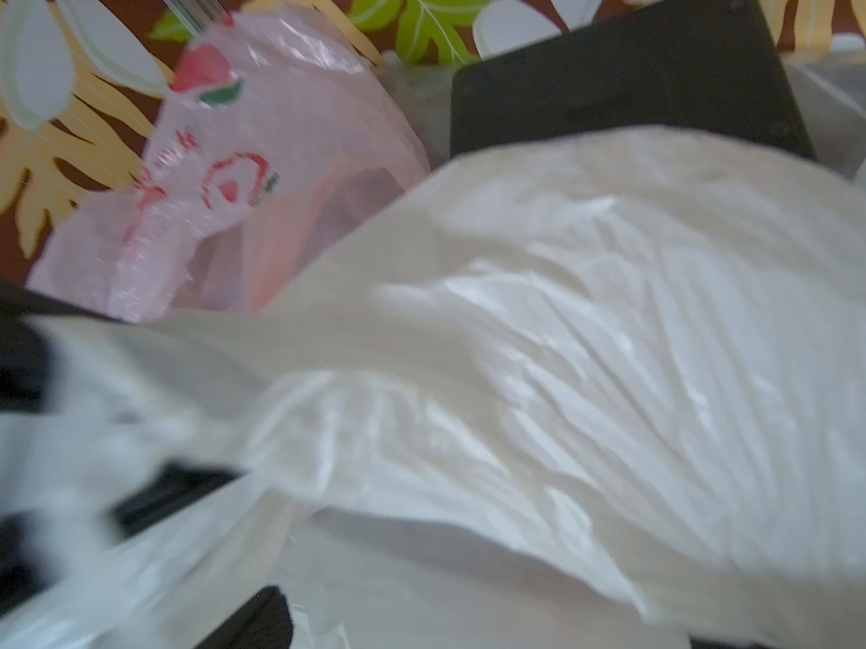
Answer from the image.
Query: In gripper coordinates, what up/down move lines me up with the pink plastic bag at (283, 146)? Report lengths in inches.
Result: Up 3.1 in.
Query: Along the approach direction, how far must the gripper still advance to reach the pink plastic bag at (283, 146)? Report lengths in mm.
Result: Approx. 253 mm.
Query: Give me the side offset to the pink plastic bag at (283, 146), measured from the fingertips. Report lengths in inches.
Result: Left 5.4 in.
